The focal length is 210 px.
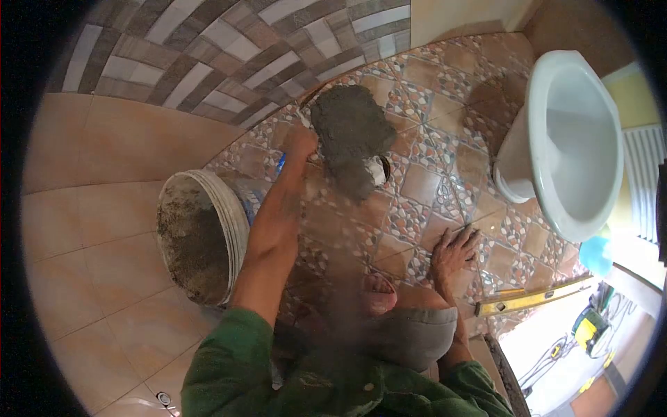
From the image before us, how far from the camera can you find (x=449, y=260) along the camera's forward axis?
1.743 ft

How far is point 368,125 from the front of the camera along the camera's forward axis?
0.536 metres

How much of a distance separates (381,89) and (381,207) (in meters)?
0.331

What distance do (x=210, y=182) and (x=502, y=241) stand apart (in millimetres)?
722

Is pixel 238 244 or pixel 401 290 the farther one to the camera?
pixel 401 290

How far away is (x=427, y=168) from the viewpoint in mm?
526

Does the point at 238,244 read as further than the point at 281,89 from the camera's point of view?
No

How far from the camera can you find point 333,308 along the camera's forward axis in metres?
0.635

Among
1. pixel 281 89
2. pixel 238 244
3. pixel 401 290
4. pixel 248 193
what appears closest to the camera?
pixel 238 244

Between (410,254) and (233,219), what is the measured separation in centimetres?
44.4

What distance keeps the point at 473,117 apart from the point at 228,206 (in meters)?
0.622

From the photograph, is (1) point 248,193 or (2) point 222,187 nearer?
(2) point 222,187

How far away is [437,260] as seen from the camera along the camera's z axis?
54.1cm

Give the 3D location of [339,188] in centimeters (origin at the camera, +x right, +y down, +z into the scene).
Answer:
(-2.1, -6.2, 57.7)

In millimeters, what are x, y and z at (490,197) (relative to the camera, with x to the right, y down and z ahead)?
(390, -37, 487)

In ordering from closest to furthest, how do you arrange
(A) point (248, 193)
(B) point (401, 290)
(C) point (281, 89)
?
(A) point (248, 193) < (C) point (281, 89) < (B) point (401, 290)

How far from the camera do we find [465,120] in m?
0.478

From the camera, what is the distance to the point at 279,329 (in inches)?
27.42

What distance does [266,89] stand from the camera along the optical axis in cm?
47.9

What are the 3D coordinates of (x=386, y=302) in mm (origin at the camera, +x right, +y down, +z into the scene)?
(118, 270, 592)

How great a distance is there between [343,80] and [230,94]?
32.0cm

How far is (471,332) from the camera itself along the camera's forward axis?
1.775 feet

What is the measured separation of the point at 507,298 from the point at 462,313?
0.530 feet
